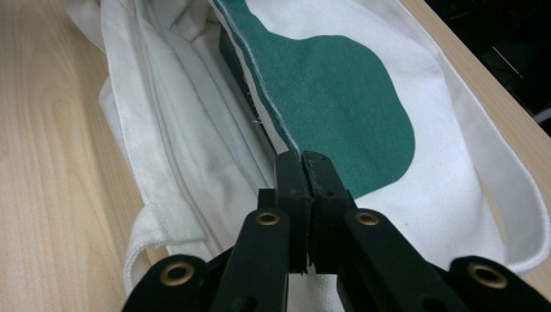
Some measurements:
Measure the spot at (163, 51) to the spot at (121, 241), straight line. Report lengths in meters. I get 0.123 m.
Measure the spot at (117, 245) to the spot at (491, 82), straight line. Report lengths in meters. I get 0.502 m.
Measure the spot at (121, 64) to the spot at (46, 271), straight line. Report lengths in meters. I get 0.122 m.
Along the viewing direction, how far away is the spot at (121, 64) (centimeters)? Maybe 17.3 cm.
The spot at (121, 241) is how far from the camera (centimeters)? 16.3 cm or so.
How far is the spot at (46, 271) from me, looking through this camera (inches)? 5.7 in.
